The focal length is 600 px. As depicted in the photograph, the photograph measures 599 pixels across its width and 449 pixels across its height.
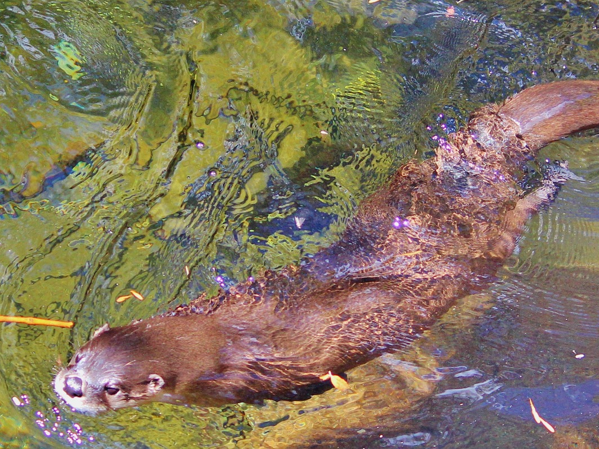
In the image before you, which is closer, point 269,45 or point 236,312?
point 236,312

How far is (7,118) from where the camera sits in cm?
343

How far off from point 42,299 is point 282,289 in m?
1.31

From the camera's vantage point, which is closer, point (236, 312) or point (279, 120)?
point (236, 312)

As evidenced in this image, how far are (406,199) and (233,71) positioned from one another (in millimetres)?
1338

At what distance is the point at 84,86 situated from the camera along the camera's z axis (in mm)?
3583

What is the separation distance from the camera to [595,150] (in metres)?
3.67

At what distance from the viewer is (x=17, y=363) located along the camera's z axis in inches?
128

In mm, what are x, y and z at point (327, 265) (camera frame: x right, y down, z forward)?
(159, 234, 3364)

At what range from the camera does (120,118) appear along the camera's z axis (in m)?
3.61

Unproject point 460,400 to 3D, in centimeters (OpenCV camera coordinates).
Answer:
(90, 99, 331)

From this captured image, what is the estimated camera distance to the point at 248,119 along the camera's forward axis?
12.2ft

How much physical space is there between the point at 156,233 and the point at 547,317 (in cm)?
230

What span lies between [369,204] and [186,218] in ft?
3.57

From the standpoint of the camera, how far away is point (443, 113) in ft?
12.4

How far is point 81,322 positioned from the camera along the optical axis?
3.28 m

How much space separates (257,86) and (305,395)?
1889 millimetres

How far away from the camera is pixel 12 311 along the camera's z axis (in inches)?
129

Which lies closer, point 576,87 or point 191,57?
point 576,87

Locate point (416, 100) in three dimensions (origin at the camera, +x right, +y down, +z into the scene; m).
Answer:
(0.76, -0.80, 3.85)

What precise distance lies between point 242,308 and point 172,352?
0.43m
